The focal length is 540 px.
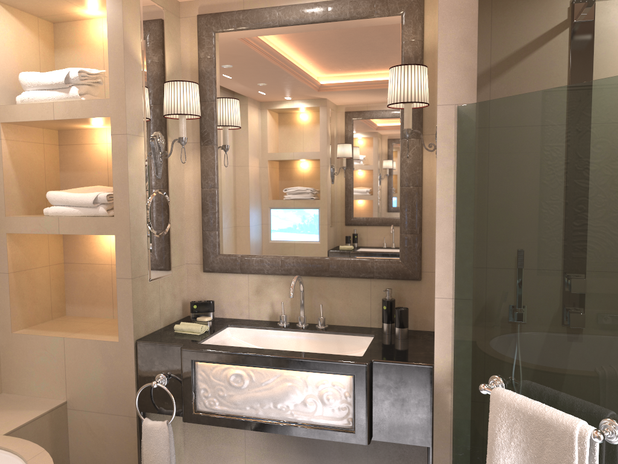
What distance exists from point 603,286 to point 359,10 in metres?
2.61

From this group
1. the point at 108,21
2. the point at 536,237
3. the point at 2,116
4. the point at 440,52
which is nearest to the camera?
the point at 440,52

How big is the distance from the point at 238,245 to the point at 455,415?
1.75 m

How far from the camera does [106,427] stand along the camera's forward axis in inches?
98.3

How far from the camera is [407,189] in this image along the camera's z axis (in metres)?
2.48

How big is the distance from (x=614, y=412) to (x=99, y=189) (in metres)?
3.42

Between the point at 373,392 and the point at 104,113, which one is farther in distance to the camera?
the point at 104,113

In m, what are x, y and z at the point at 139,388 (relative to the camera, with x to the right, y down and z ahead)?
(-0.75, 0.69, 2.36)

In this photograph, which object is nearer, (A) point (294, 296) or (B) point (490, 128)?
(A) point (294, 296)

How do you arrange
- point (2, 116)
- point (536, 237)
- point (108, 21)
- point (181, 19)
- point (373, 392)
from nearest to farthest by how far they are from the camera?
point (373, 392), point (108, 21), point (2, 116), point (181, 19), point (536, 237)

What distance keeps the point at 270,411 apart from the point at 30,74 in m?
1.90

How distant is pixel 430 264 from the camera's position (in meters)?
2.52

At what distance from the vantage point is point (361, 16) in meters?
2.48

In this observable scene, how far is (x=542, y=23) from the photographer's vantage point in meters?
2.31

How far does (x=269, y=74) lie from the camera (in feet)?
8.66

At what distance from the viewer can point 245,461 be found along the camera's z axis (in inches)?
109

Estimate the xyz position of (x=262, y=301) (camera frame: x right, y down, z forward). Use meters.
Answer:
(-0.24, 0.36, 2.77)

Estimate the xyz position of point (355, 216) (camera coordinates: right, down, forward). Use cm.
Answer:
(22, -7, 258)

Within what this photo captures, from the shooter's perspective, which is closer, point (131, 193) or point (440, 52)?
point (440, 52)

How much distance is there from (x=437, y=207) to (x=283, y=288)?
1168 millimetres

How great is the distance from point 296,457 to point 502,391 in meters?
1.49

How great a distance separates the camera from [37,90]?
8.18 feet

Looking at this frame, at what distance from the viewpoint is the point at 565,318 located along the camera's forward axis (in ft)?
12.1
